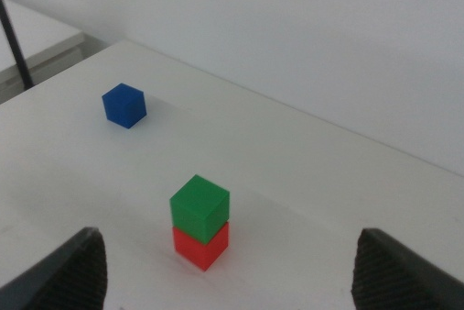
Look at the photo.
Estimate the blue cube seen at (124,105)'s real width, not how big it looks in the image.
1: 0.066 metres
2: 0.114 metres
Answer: 1
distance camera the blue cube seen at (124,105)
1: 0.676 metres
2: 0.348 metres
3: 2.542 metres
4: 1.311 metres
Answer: 1
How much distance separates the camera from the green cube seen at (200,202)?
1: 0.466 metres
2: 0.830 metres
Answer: 1
